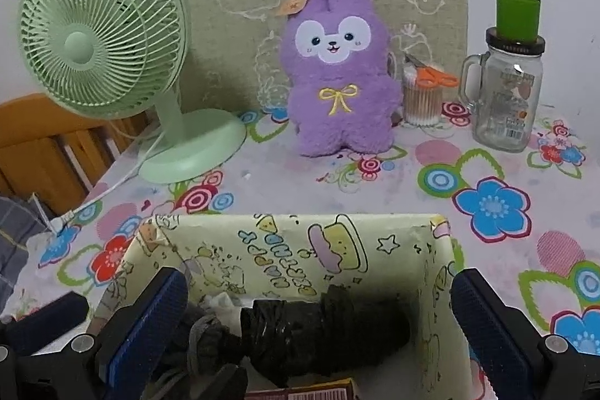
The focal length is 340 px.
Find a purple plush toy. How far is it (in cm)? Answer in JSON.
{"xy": [335, 44], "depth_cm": 37.6}
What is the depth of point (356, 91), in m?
0.377
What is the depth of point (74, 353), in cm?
6.0
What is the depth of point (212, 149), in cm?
44.0
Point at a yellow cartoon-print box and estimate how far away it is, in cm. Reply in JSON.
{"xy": [242, 256], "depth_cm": 21.7}
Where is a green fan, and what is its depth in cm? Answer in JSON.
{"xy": [105, 19], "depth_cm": 25.0}
